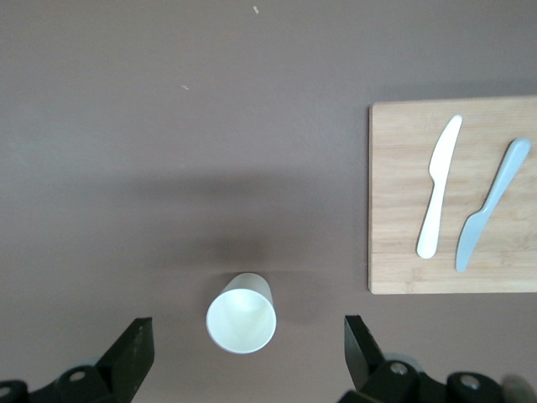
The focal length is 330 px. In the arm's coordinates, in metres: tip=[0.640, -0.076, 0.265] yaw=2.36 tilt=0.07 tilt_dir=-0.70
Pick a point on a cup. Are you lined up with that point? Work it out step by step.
Cup: at (241, 335)
Going straight down, the gripper lands at: (273, 224)
Gap right in the picture ≈ -0.037 m
Gap up in the picture ≈ -0.125 m
Picture right, in the arm's axes = (cos(yaw), sin(yaw)) = (cos(2.36), sin(2.36)) = (-0.710, 0.704)
Picture up, in the arm's axes = (-sin(yaw), cos(yaw)) = (-0.704, -0.710)
Move = gap right × picture right + gap up × picture up = -0.037 × (-0.710, 0.704) + (-0.125) × (-0.704, -0.710) = (0.114, 0.063) m
Target = tip + move = (0.640, -0.076) + (0.114, 0.063) = (0.754, -0.013) m
Length of the move = √(0.114² + 0.063²) = 0.130 m
Lined up (within 0.02 m)? 0.130 ≥ 0.02, so no
